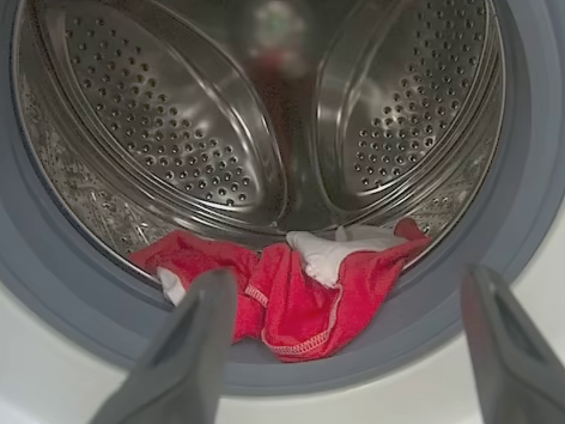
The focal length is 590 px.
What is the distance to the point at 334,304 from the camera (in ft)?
1.272

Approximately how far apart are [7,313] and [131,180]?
14.59 inches

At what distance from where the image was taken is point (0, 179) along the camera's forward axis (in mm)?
319

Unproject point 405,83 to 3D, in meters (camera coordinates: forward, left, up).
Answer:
(0.610, -0.132, 0.137)

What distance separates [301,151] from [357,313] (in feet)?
1.076

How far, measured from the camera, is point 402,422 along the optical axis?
38.4 cm

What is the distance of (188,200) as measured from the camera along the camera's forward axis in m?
0.715

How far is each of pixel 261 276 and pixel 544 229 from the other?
0.648 ft

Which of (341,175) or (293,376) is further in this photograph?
(341,175)

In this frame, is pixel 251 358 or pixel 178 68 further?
pixel 178 68

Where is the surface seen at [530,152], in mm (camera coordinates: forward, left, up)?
(295, -132, 31)

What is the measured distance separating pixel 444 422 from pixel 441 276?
105mm

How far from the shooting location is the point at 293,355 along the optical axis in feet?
1.201

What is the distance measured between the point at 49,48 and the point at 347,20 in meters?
0.316

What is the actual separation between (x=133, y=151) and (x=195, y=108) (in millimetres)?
93

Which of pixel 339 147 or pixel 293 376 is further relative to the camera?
pixel 339 147

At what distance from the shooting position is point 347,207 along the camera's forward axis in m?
0.684

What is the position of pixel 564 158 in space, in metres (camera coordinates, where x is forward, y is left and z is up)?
(0.294, -0.150, 0.028)

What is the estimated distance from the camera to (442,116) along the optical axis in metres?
0.609

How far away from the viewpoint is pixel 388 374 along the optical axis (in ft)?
1.210

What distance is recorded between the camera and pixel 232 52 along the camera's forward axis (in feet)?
2.093
